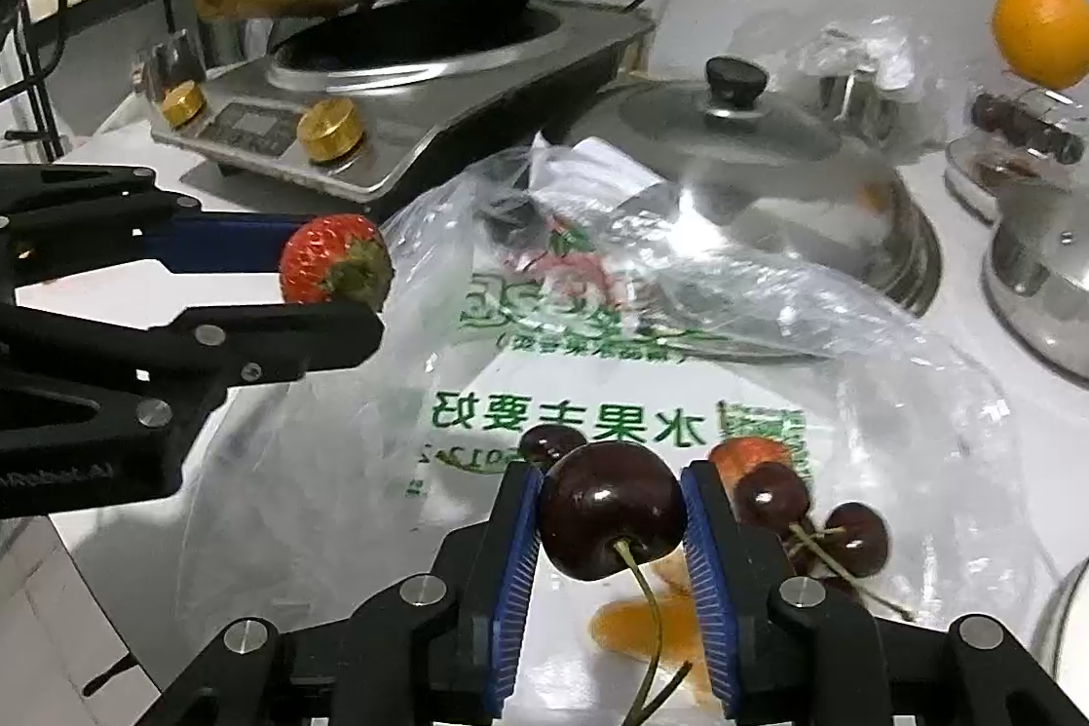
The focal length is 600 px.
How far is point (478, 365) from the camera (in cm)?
29.1
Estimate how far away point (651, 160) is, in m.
0.343
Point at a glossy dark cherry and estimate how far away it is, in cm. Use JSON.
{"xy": [614, 509], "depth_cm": 10.6}
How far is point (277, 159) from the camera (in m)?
0.333
